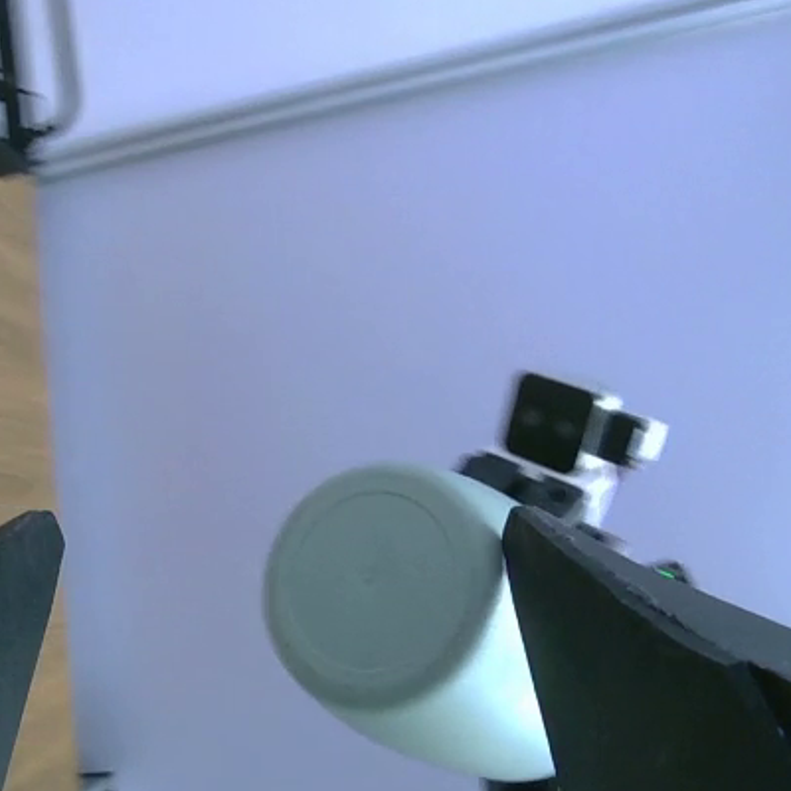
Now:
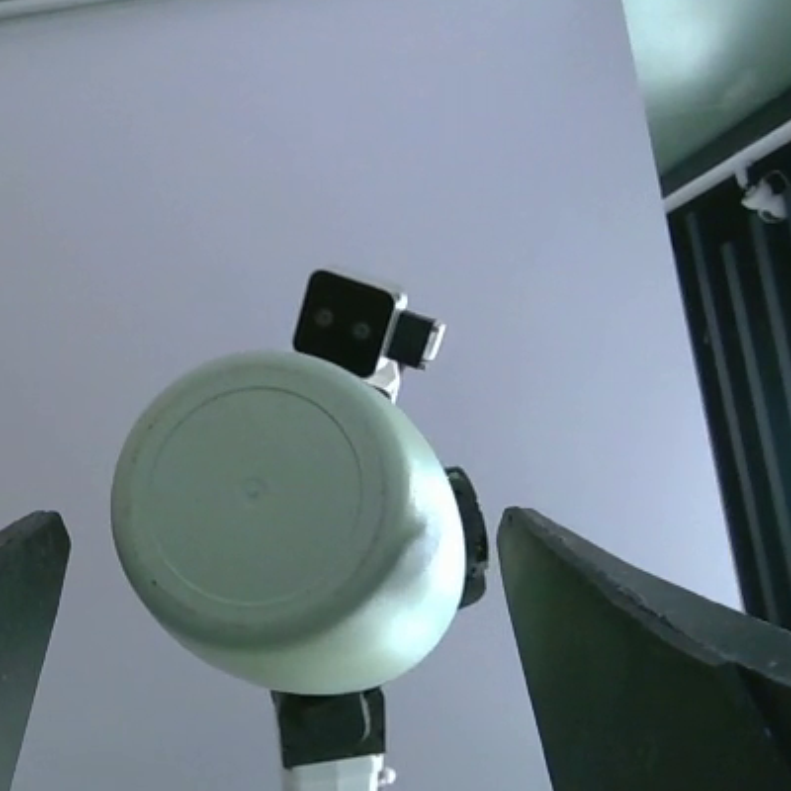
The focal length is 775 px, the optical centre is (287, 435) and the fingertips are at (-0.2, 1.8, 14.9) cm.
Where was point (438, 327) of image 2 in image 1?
[647, 425]
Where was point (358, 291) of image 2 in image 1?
[562, 392]
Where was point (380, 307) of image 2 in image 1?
[582, 407]
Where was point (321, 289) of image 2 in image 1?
[528, 390]
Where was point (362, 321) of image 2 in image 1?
[566, 420]
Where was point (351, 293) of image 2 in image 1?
[555, 394]
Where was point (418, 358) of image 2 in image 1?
[623, 456]
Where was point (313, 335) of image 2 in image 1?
[522, 433]
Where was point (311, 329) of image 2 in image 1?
[521, 428]
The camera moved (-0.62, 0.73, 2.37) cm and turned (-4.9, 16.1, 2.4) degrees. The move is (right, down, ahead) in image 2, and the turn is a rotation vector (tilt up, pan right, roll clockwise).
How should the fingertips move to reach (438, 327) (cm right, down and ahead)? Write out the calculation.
Same point in image 1: (647, 425)
Lens distortion: too large to triangulate
Depth by eye ≈ 35.0 cm
Right of the camera = (x - centre x) · depth / focal length = (438 - 287) · 35.0 / 775 = 6.8 cm
Down from the camera = (y - centre y) · depth / focal length = (327 - 435) · 35.0 / 775 = -4.9 cm
Offset = (right, down, depth) - fingertips = (6.8, -4.9, 35.0) - (-0.2, 1.8, 14.9) = (7.0, -6.7, 20.1) cm
Between the fingers? no
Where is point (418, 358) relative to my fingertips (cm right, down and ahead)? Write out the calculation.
Same point in image 1: (623, 456)
Lens distortion: too large to triangulate
Depth by eye ≈ 34.9 cm
Right of the camera = (x - centre x) · depth / focal length = (418 - 287) · 34.9 / 775 = 5.9 cm
Down from the camera = (y - centre y) · depth / focal length = (358 - 435) · 34.9 / 775 = -3.5 cm
Offset = (right, down, depth) - fingertips = (5.9, -3.5, 34.9) - (-0.2, 1.8, 14.9) = (6.1, -5.3, 20.0) cm
Between the fingers? no
